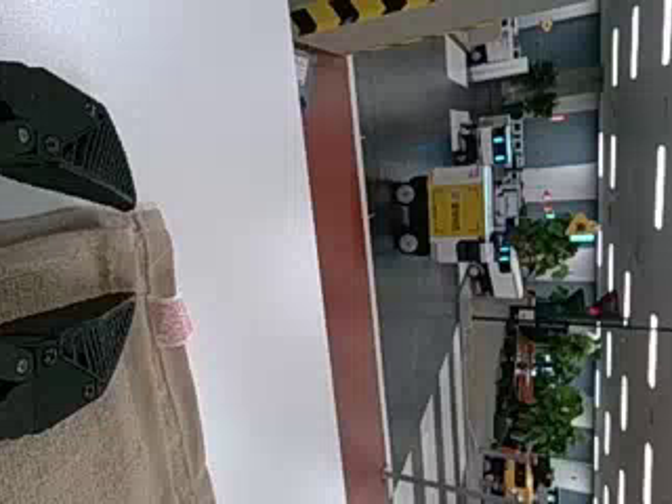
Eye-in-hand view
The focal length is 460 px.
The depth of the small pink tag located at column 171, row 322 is 0.214 metres.
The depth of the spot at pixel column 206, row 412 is 0.262 metres.
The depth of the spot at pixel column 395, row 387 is 3.556 metres.
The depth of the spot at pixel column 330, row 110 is 2.541 metres.
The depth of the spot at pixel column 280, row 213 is 0.340 metres.
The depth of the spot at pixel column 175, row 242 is 0.239 metres.
